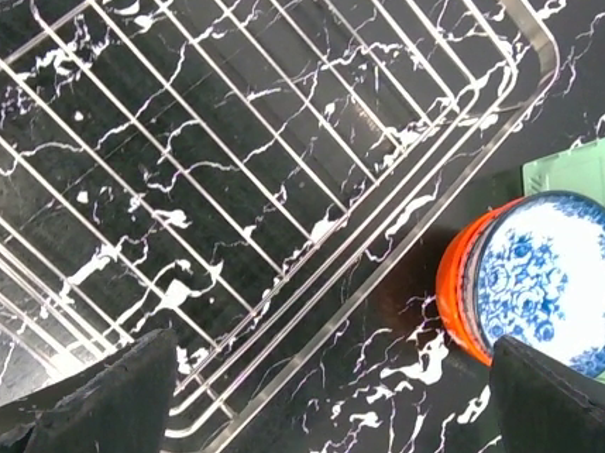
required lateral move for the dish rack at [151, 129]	left
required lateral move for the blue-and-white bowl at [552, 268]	right
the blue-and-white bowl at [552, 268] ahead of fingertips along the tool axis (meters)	0.165
